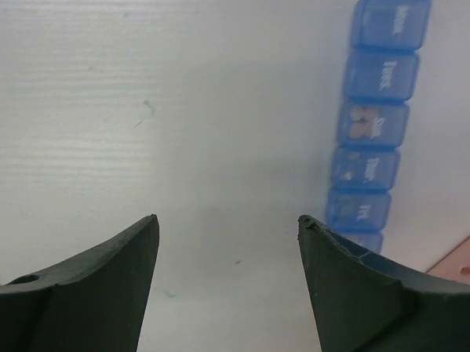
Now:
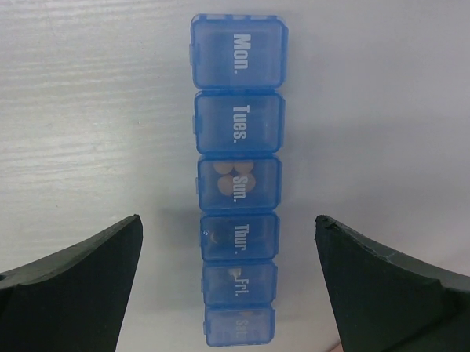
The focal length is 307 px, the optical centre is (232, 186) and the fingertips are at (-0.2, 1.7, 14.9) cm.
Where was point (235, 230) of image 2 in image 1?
[366, 163]
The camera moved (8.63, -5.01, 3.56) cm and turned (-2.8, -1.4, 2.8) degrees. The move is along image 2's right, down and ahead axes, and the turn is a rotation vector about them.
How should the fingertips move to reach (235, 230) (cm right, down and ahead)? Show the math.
Same point in image 1: (366, 163)
Lens distortion: small
Corrected for the turn = (366, 163) rotated by (2.8, 1.4, -2.8) degrees = (374, 141)
Disparity in x = 374 − 235 = 139 px
Pixels from centre = 374 − 232 = 142 px
Depth = (focal length × move right − pixels from centre × move ahead) ÷ disparity = (307 × 8.63 − 142 × 3.56) ÷ 139 = (2649.41 − 505.52) ÷ 139 = 2143.89 ÷ 139 = 15.4 cm
Right of the camera = (x − centre x) × depth ÷ focal length = (235 − 232) × 15.4 ÷ 307 = 0.2 cm
Down from the camera = (y − centre y) × depth ÷ focal length = (230 − 186) × 15.4 ÷ 307 = 2.2 cm
From the fingertips = (right, down, depth) − fingertips = (0.2, 2.2, 15.4) − (-0.2, 1.7, 14.9) = (0.4, 0.5, 0.5) cm
If I closed now, would that point be between the fingertips? yes
